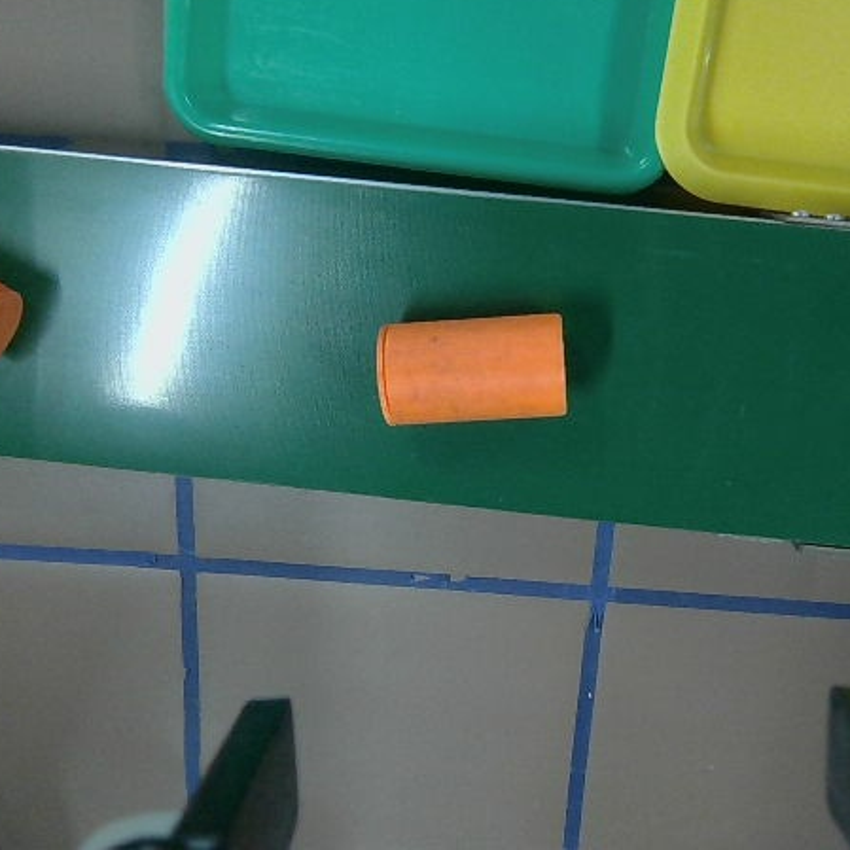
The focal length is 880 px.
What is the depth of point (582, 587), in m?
0.517
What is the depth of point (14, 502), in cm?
52.2
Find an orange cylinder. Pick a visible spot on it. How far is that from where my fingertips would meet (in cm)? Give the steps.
Where the fingertips would meet: pixel (555, 712), depth ≈ 16.0 cm
Orange cylinder: pixel (493, 368), depth ≈ 37.6 cm
Ahead = object depth − fingertip depth = 37.6 − 16.0 = 21.6 cm
Right of the fingertips ≈ -1.1 cm
Down from the fingertips ≈ -6.9 cm
Distance = √(ahead² + right² + down²) = √(21.6² + (-1.1)² + (-6.9)²) = 22.7 cm
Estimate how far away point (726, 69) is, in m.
0.436
